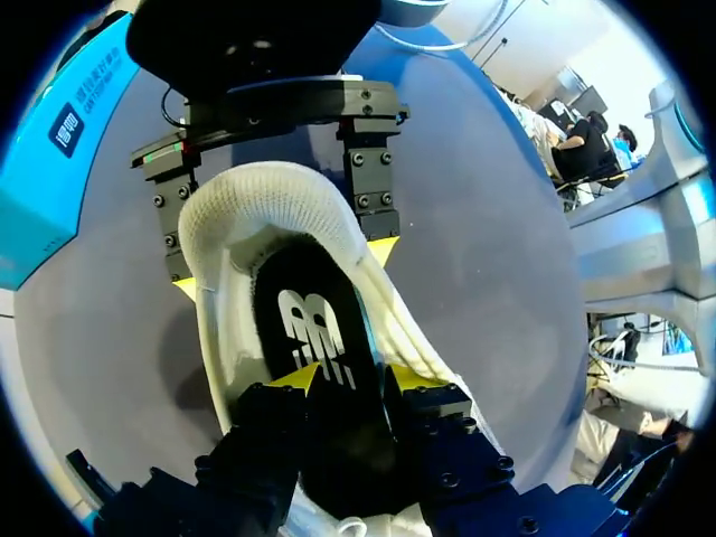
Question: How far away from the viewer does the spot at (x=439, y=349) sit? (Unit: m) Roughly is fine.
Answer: Roughly 0.17 metres from the viewpoint.

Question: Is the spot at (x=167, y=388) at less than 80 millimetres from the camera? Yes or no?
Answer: no

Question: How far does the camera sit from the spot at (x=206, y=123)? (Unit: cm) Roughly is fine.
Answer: Approximately 7 centimetres.

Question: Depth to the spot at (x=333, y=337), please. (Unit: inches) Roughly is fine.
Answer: Around 5 inches.

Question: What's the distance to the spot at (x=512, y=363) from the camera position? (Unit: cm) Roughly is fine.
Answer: The depth is 19 centimetres.

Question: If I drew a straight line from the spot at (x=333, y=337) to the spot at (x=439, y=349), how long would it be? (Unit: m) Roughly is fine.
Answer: They're about 0.10 metres apart.

